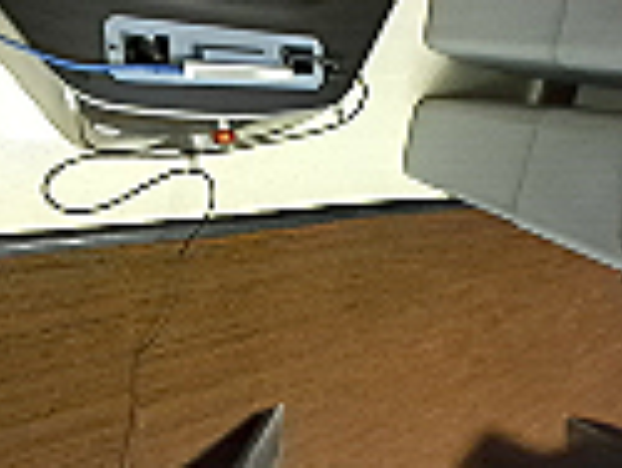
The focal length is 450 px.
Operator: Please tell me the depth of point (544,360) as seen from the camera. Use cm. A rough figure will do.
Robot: Roughly 194cm.
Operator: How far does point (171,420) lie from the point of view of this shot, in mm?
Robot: That's 1024mm.
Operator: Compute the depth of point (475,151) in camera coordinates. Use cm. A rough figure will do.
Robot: The camera is 94cm from point (475,151).
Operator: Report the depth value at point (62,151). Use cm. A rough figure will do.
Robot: Somewhere near 77cm.
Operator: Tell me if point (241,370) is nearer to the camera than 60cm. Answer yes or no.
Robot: no
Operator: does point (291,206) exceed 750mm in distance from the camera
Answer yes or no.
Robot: yes
